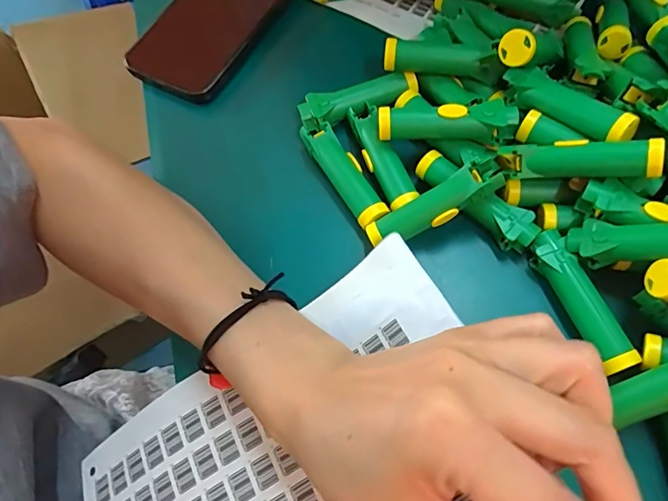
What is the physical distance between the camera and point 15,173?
24.0cm

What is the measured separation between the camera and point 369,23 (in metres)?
0.358

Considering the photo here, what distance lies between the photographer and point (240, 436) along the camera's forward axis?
0.241m

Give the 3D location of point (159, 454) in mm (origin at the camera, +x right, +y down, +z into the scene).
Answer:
(-92, 109, 252)

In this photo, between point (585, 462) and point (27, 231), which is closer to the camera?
point (585, 462)

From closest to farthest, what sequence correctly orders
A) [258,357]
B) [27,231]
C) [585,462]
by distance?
[585,462], [258,357], [27,231]

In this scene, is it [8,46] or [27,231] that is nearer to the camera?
[27,231]

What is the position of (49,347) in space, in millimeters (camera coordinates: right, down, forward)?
(-343, 118, 582)

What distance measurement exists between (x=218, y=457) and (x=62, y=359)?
439mm

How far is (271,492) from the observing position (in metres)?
0.226

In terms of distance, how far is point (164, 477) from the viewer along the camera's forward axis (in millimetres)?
246

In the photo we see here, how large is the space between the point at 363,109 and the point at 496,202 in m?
0.111

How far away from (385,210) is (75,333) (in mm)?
490

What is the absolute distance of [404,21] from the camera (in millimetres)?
352

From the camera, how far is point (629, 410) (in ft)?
0.675

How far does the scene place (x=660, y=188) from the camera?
234 millimetres

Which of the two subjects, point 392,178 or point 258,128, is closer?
point 392,178

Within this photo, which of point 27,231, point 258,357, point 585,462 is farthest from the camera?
point 27,231

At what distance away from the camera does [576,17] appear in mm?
312

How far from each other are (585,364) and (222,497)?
182 millimetres

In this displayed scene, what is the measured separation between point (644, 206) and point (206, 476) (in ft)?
0.867

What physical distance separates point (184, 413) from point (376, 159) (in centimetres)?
18.4

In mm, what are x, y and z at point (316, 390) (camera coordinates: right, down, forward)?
(-7, 57, 189)
